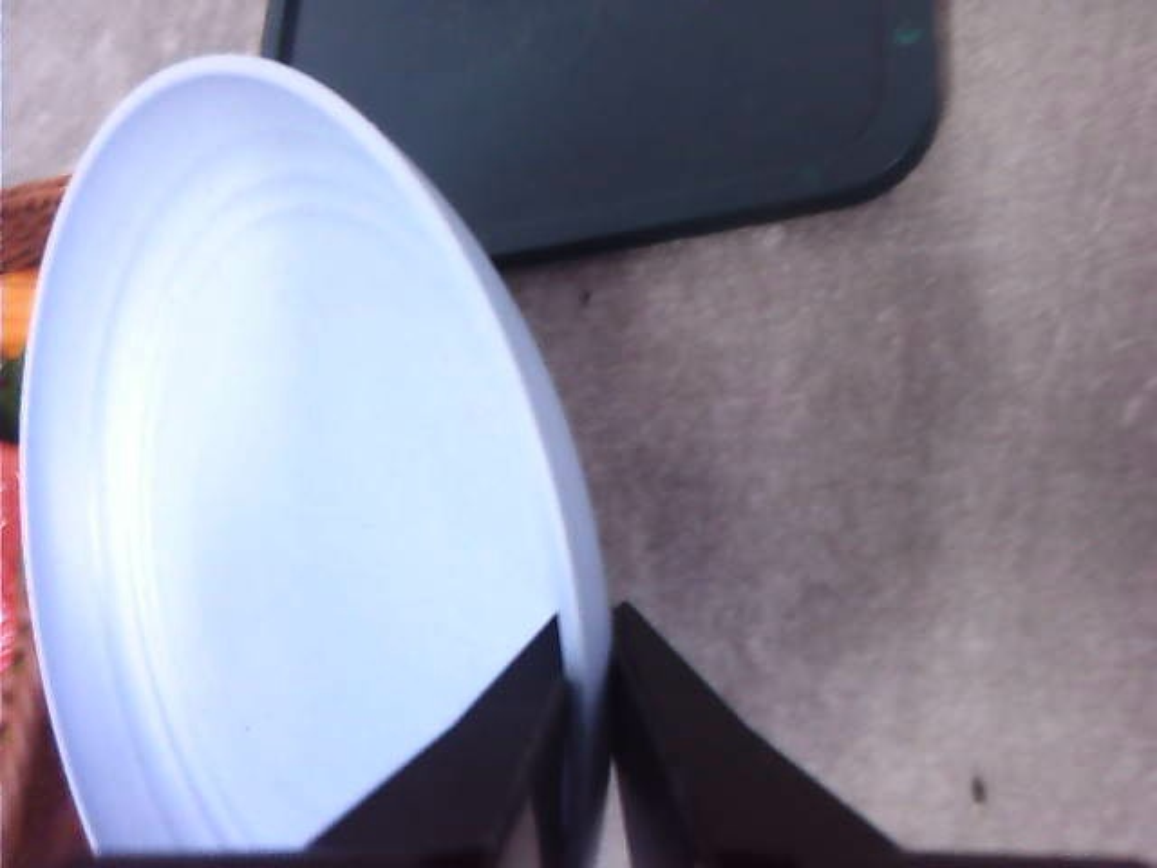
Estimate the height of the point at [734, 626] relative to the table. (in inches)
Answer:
0.0 inches
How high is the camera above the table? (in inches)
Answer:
8.1 inches
